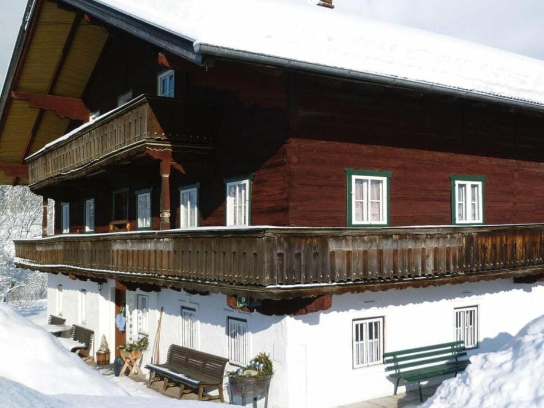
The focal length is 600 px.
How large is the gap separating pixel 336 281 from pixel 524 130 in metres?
10.1

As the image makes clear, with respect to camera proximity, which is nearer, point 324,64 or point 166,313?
point 324,64

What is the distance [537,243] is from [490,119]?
402cm

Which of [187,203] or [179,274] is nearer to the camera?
[179,274]

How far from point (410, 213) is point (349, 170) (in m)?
2.40

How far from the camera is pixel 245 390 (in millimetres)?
12416

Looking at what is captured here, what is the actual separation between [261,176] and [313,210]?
1548 millimetres

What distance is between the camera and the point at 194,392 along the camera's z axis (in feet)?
47.7

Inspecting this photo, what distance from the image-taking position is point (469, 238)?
14.5 metres

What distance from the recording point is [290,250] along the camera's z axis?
1155 centimetres

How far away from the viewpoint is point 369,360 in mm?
14119

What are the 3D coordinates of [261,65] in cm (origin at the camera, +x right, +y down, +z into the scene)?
(-21, -284, 1226)

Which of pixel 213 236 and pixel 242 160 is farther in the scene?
pixel 242 160

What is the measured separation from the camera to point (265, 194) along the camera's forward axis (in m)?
14.5

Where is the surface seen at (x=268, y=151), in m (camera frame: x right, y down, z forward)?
(-0.08, -1.26, 14.32)

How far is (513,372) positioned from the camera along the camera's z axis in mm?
10207

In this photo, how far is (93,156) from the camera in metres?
18.0

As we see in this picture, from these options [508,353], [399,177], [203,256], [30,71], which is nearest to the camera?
[508,353]

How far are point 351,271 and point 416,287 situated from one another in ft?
9.47

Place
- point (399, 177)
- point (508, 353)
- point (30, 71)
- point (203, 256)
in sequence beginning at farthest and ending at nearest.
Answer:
point (30, 71) → point (399, 177) → point (203, 256) → point (508, 353)

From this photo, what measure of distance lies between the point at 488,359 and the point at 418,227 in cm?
356

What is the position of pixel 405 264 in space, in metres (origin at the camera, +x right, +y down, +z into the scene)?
(2.90, 1.31, 13.24)

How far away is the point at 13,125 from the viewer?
84.2 ft
